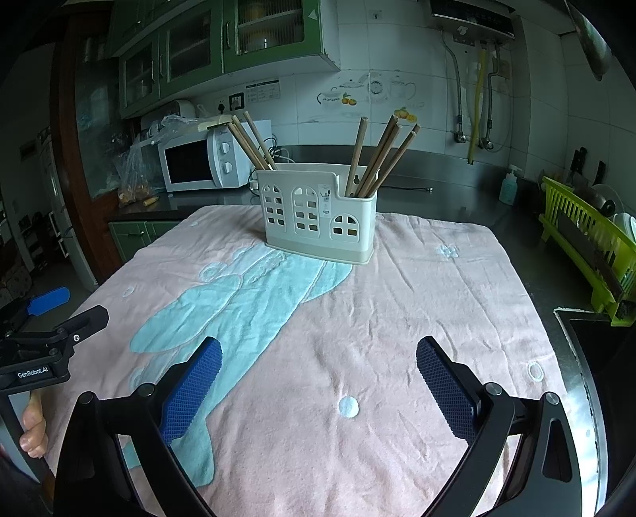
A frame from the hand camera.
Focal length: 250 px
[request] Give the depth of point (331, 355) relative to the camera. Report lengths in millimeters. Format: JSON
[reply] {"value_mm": 244}
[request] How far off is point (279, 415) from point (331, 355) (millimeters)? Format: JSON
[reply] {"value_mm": 84}
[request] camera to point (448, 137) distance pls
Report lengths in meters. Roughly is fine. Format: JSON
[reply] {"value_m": 0.82}
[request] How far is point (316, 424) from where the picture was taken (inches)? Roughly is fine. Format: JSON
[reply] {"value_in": 7}
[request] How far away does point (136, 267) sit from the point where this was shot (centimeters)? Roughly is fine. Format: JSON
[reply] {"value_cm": 40}
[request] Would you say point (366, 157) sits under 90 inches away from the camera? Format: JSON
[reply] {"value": true}
